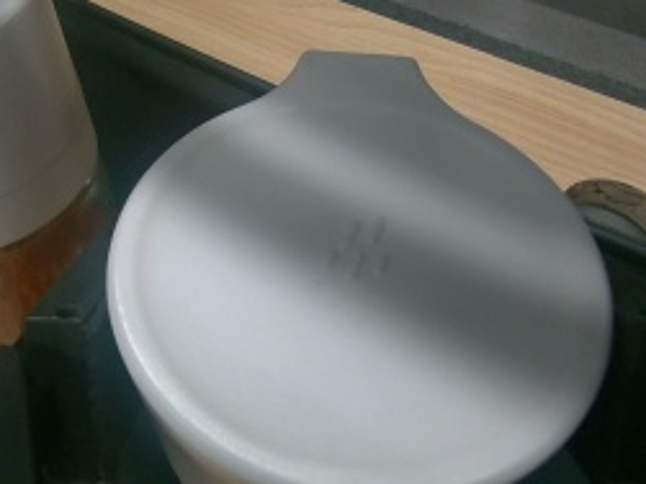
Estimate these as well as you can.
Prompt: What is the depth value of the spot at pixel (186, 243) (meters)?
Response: 0.076 m

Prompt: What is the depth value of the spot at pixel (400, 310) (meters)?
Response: 0.072 m

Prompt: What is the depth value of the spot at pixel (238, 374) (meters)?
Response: 0.066 m

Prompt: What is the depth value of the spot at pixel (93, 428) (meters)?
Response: 0.073 m

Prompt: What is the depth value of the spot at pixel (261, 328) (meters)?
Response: 0.069 m

